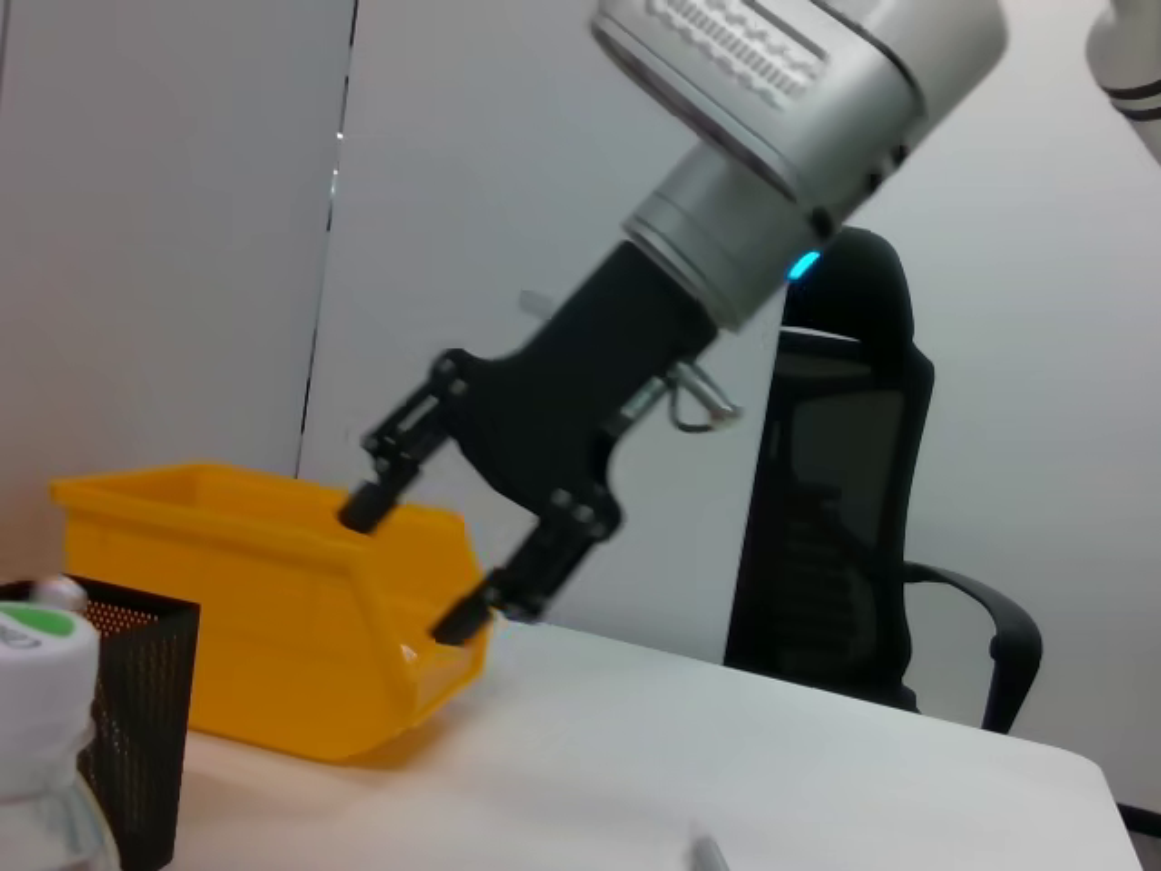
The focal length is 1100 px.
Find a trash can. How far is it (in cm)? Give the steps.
Location: (254, 619)
Endpoints: (67, 569), (484, 657)
Size in the image = sqrt((484 - 67)^2 + (657 - 569)^2) = 426 px
Real size: about 23.4 cm
Depth = focal length * real size / size in the image = 1100 * 23.4 / 426 = 60.4 cm
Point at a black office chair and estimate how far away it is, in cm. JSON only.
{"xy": [853, 527], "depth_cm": 190.1}
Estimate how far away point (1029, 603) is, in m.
2.548
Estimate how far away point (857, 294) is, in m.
1.915
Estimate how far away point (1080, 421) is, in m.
2.484
